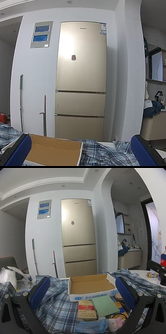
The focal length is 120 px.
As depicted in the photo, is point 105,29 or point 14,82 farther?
point 14,82

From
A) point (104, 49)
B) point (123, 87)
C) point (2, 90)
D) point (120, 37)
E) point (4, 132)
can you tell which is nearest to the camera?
point (4, 132)

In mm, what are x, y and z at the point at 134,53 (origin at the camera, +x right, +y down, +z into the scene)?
(616, -377, 1299)

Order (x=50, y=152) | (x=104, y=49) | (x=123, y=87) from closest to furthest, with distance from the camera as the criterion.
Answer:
(x=50, y=152) < (x=104, y=49) < (x=123, y=87)

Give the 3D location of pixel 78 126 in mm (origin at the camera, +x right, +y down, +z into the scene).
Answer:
(-49, 443, 1159)

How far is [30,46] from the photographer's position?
1765mm

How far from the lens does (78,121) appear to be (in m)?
1.162

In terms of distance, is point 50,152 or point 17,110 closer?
point 50,152

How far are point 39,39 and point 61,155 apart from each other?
1.836 meters

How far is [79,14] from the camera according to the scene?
1804mm

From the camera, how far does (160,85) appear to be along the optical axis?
168.2cm

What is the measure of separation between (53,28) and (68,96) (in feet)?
4.128

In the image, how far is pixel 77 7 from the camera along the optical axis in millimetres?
1817

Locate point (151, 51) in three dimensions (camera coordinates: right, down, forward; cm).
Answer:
(120.4, -59.6, 177.7)

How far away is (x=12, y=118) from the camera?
1671mm

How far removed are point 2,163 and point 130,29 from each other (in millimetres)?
1626

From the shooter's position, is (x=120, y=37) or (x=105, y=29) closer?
(x=105, y=29)

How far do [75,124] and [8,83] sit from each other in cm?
314.7

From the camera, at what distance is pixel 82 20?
1.794 metres

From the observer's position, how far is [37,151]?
1.177 ft

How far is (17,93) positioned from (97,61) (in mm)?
1358

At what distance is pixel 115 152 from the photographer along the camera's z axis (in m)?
0.331

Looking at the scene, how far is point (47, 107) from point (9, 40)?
2764 millimetres
